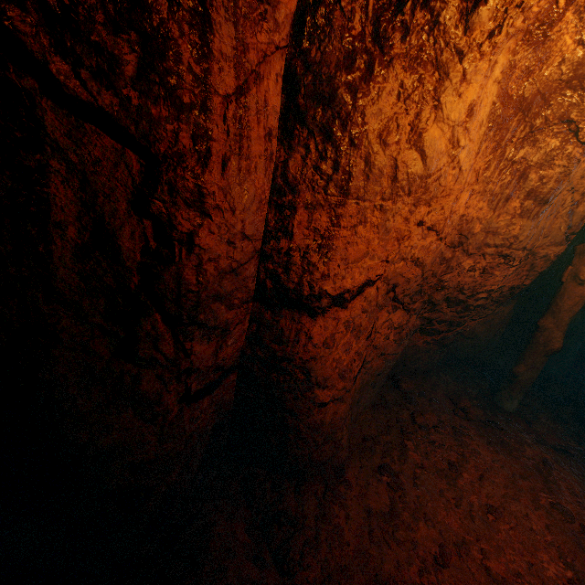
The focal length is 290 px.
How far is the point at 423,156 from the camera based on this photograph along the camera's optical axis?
243 centimetres

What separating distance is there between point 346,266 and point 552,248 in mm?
3593

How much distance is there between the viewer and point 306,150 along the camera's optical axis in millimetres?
2107

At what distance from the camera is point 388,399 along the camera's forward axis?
4.39 metres

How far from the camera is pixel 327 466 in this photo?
2.92m

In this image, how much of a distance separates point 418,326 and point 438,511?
90.9 inches

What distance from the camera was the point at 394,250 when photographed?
115 inches

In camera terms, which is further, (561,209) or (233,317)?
(561,209)

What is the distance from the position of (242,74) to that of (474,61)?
1.76 meters

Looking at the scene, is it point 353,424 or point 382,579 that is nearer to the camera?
point 382,579

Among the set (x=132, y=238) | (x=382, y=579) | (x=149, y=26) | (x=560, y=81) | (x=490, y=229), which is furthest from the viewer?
(x=490, y=229)

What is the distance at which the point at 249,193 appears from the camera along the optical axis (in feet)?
6.42

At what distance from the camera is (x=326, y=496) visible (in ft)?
9.05

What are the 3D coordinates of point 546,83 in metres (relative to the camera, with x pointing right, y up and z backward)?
(2.36, 1.95, -2.72)

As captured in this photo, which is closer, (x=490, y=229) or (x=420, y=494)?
(x=420, y=494)

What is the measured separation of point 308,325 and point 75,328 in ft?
5.43

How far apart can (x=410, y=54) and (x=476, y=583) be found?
4175 mm

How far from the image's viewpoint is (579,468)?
3.93 meters

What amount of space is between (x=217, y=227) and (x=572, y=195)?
15.1 ft

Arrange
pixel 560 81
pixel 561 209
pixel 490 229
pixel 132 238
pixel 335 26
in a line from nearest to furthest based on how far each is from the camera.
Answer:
pixel 132 238 → pixel 335 26 → pixel 560 81 → pixel 490 229 → pixel 561 209

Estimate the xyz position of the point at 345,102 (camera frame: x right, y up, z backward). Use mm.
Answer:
(375, 1353, -2086)

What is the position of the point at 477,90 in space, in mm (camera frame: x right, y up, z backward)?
(1494, 1627, -2361)

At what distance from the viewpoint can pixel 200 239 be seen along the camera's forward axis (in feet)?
5.93
